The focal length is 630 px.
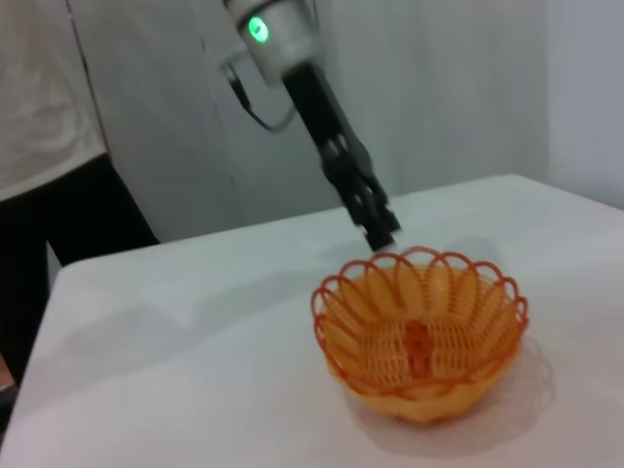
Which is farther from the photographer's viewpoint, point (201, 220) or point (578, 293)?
point (201, 220)

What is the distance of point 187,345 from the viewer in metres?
0.515

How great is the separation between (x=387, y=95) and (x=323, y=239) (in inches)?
38.96

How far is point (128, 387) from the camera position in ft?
1.523

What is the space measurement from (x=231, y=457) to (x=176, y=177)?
5.880ft

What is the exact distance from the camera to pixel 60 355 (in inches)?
20.57

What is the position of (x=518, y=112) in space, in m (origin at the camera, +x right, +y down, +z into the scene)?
(0.361, -0.213, 1.101)

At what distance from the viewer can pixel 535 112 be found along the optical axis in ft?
3.463

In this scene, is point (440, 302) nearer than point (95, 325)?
Yes

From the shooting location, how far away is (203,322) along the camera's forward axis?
1.805ft

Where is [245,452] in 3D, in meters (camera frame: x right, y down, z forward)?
(-0.040, 0.132, 0.380)

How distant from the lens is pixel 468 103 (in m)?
1.253

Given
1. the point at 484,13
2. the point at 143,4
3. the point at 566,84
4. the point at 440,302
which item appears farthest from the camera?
the point at 143,4

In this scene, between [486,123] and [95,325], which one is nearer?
[95,325]

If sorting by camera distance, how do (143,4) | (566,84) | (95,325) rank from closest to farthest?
(95,325) → (566,84) → (143,4)

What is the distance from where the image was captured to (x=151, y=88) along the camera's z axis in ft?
6.519

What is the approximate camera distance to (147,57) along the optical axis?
6.419 ft

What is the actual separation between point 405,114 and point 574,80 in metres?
0.794

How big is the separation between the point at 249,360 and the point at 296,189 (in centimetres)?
171.5

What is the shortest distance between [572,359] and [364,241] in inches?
11.55

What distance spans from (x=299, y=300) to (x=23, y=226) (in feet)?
3.051

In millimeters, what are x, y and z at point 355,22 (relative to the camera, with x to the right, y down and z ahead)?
(116, -572, 1705)

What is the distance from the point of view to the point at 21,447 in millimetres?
409
